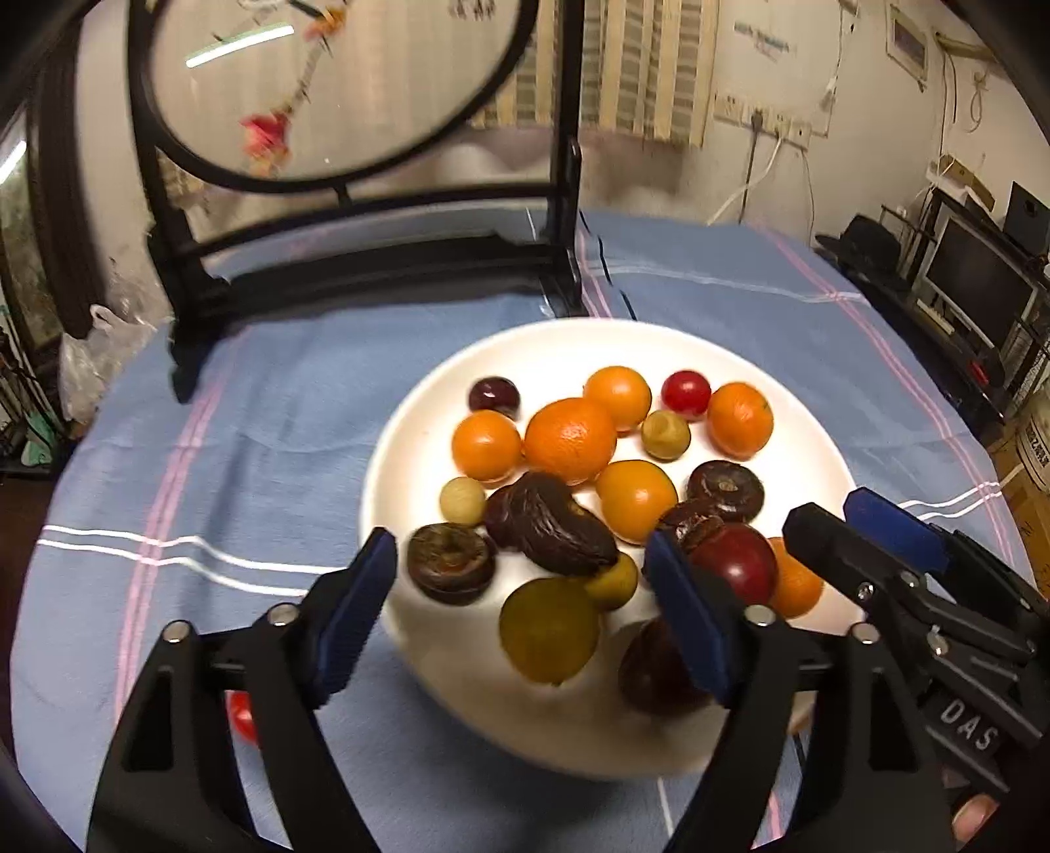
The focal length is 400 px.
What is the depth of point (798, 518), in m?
0.100
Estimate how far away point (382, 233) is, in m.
0.418
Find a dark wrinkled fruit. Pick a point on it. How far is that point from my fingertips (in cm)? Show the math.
Where the fingertips would meet: at (519, 535), depth ≈ 13.1 cm
Dark wrinkled fruit: at (563, 537), depth ≈ 14.6 cm
Ahead = object depth - fingertip depth = 14.6 - 13.1 = 1.5 cm
Right of the fingertips ≈ 1.6 cm
Down from the fingertips ≈ 0.5 cm
Straight-line distance = √(ahead² + right² + down²) = √(1.5² + 1.6² + 0.5²) = 2.2 cm
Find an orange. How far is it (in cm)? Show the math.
Location: (570, 439)
Edges: (529, 420), (611, 456)
Size in the image = √((611 - 529)² + (456 - 420)²) = 90 px
True size ≈ 4.1 cm
Distance from the camera = focal length · true size / size in the image = 400 · 4.1 / 90 = 18.2 cm
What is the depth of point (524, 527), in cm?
15.3
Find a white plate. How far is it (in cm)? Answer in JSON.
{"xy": [577, 727], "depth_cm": 11.6}
